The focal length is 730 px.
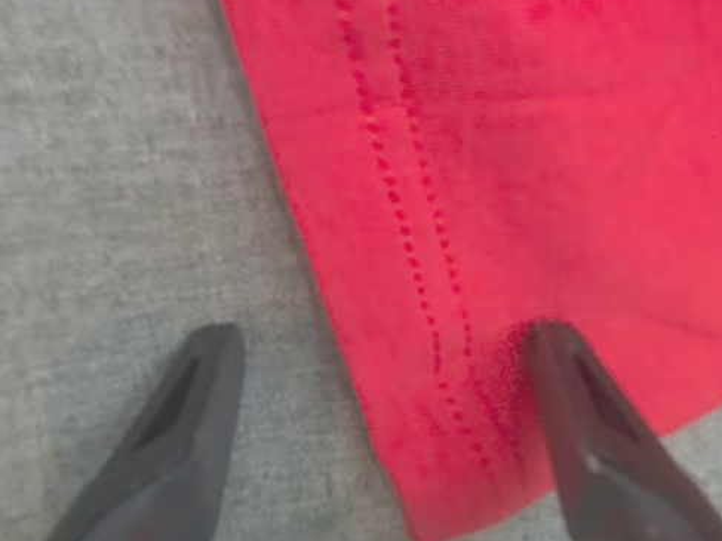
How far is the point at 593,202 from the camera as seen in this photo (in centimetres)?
10.1

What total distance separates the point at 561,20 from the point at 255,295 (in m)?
0.054

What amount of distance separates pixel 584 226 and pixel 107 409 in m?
0.066

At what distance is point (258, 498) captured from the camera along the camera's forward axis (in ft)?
0.317

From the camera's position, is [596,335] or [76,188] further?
[596,335]

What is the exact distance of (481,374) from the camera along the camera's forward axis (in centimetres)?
10.0

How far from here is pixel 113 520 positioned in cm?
7.2

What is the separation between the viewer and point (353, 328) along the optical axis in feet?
0.308

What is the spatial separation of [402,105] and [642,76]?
0.037m

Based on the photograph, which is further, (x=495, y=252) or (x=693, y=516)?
(x=495, y=252)

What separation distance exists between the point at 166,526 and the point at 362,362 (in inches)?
1.21

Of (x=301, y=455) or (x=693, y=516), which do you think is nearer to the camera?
(x=693, y=516)

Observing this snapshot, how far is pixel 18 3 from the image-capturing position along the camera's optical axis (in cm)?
8.1

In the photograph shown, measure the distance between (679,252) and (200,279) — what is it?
0.069m

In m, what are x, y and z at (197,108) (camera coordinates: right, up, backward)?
(-0.019, 0.019, -0.087)

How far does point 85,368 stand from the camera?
0.088m

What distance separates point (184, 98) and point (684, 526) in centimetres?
7.0

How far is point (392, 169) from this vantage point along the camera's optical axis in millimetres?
93

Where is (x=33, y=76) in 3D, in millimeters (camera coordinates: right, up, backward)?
(-36, 21, -81)

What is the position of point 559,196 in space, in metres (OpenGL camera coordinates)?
(0.027, 0.010, -0.099)

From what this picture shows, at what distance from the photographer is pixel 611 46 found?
0.324 ft
